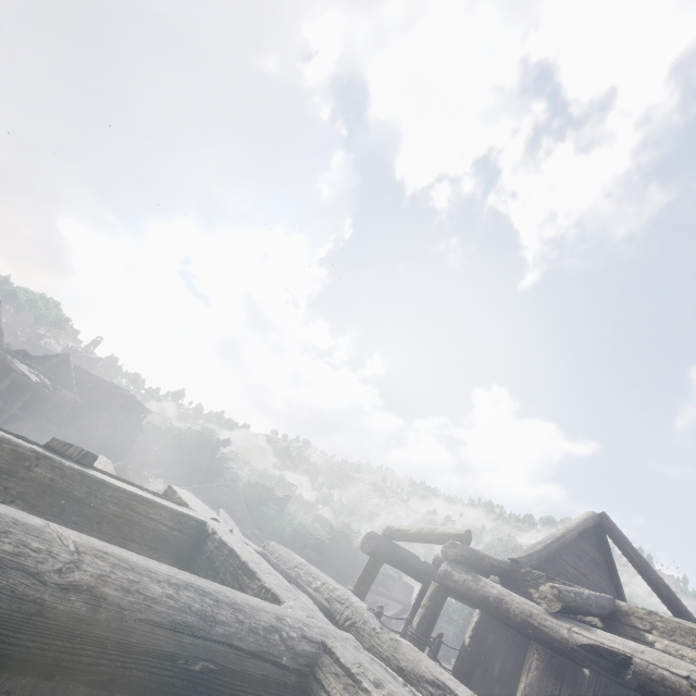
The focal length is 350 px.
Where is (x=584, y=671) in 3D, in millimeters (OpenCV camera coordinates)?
(4511, 6170, 6637)

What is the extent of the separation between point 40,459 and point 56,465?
0.13 m

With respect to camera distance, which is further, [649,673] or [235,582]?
[649,673]

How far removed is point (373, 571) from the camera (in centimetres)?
921

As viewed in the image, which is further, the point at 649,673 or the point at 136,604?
the point at 649,673

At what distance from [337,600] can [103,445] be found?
5083 centimetres

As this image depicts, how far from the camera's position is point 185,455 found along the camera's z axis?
50000mm

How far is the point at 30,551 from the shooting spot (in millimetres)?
1276

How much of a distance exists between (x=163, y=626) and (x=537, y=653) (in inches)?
269

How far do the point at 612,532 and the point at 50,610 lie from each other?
15449 mm

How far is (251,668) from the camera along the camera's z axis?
1.65m

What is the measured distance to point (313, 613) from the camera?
2.37 meters

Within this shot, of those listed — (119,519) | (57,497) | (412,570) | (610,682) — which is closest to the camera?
(57,497)

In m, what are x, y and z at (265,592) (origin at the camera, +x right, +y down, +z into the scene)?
(-0.61, 1.81, 2.58)

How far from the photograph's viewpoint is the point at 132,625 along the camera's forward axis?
139 centimetres

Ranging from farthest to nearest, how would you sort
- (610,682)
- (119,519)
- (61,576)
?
(610,682), (119,519), (61,576)

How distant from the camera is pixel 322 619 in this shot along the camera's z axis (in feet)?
8.05

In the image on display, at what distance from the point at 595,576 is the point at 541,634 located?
27.9 feet

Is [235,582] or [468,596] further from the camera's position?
[468,596]

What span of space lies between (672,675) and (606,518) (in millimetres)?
8952

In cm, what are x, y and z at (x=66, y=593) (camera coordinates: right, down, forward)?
(-104, 91, 129)

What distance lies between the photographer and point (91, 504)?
3326 mm

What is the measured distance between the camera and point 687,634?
20.1ft
